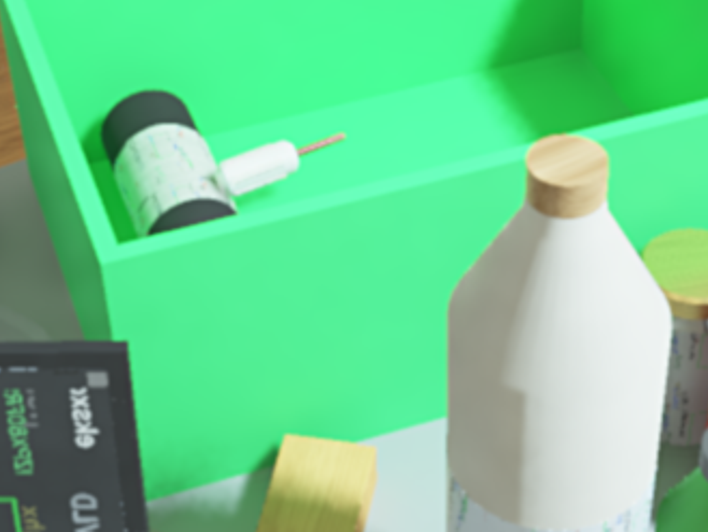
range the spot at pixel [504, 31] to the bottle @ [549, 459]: 55.9 cm
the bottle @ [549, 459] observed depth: 69.3 cm
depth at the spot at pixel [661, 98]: 112.5 cm
